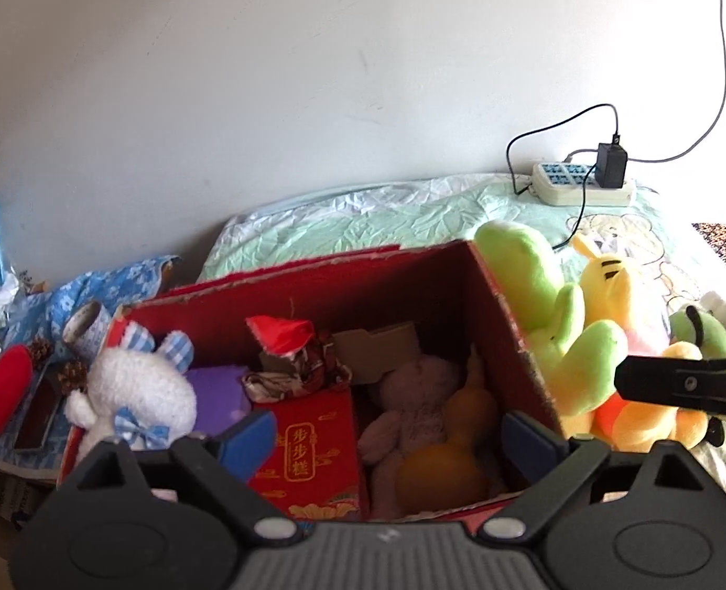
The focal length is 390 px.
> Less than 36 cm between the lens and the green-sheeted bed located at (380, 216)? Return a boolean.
False
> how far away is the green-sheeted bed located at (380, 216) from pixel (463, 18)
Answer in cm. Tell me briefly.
From pixel (463, 18) to the green-sheeted bed located at (380, 216) it is 33.5 cm.
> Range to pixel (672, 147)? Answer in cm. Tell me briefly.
The z-distance from the camera to pixel (672, 147) is 55.0 cm.
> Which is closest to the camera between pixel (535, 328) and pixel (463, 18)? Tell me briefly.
Between pixel (535, 328) and pixel (463, 18), the one that comes first in depth is pixel (535, 328).
